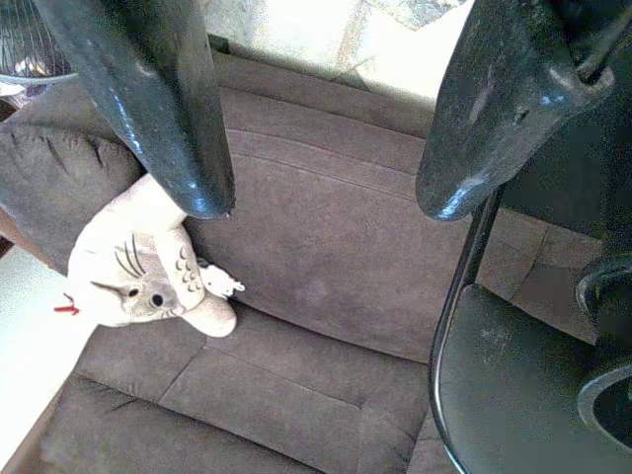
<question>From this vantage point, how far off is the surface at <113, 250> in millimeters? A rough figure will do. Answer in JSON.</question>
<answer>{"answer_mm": 424}</answer>
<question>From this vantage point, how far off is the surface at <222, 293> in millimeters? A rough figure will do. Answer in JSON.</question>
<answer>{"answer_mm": 615}</answer>
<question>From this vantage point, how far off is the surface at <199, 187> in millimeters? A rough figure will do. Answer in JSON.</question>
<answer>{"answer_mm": 80}</answer>
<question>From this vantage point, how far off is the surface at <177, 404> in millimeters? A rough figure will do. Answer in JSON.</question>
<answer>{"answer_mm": 668}</answer>
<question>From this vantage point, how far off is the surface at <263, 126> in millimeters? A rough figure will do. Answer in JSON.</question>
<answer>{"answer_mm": 470}</answer>
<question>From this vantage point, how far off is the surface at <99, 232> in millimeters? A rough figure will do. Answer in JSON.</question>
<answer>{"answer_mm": 418}</answer>
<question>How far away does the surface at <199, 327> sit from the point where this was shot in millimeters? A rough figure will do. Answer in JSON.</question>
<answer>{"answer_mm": 648}</answer>
